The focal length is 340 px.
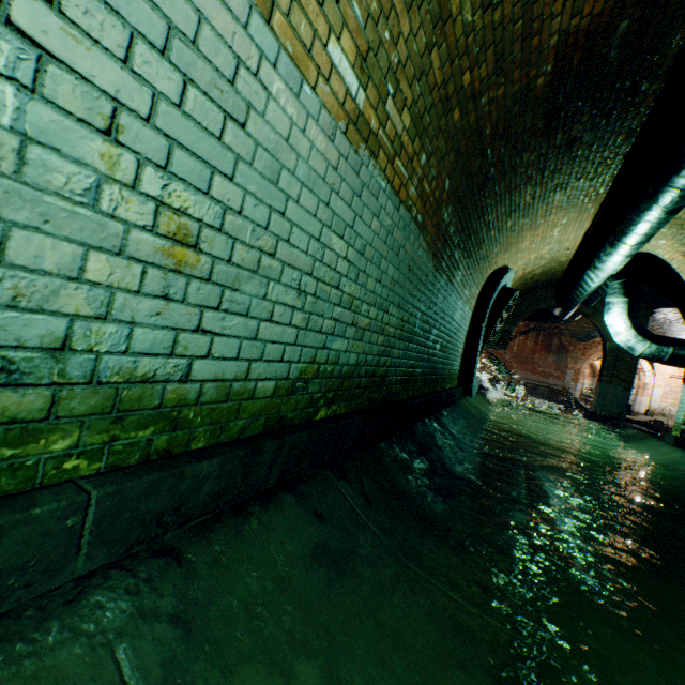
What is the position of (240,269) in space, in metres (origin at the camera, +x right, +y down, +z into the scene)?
(-0.40, -0.29, 1.35)

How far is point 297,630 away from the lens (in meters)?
1.15

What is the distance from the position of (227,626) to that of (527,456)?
229 inches

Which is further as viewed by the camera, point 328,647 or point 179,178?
point 328,647

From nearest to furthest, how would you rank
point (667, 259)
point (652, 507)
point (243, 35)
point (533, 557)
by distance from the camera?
point (243, 35), point (533, 557), point (652, 507), point (667, 259)

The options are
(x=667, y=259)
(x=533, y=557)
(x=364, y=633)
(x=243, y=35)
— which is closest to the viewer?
(x=243, y=35)

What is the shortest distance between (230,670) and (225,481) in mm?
578

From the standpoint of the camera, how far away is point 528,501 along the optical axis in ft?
10.7

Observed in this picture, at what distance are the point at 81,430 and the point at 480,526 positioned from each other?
8.30ft

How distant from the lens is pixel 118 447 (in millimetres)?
1070

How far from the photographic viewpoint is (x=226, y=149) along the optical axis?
118 cm

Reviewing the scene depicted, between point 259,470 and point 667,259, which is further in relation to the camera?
point 667,259

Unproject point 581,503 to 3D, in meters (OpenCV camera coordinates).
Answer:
(2.74, 1.84, 3.92)

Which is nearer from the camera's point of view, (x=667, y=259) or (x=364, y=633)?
(x=364, y=633)

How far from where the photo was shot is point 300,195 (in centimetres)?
157

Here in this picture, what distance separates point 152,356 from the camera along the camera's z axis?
110cm

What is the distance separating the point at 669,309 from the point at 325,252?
51.6 ft

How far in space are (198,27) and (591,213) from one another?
8.35 metres

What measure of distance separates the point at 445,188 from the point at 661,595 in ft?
12.0

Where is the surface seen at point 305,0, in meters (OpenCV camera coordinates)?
(-0.14, -1.32, 1.32)

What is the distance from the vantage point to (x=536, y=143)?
4.43m

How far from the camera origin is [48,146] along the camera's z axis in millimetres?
772

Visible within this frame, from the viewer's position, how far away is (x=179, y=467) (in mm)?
1172
